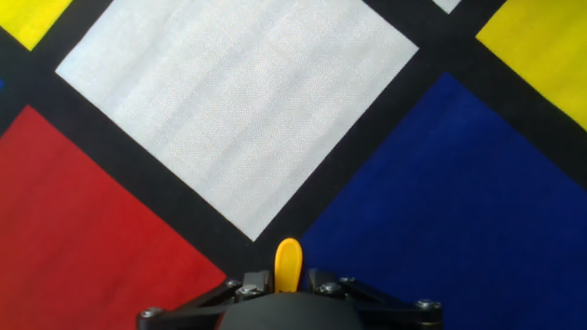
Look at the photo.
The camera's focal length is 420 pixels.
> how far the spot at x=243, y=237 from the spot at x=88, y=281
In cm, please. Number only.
10.2
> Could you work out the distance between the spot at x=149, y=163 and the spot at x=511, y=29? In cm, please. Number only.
23.6
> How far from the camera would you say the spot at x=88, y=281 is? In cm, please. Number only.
26.9
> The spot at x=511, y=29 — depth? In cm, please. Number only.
25.2
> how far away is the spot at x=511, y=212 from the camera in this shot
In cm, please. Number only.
25.5
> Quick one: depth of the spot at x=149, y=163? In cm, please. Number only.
26.5
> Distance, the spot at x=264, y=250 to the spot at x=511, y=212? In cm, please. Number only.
15.3
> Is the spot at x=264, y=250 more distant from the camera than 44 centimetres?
No
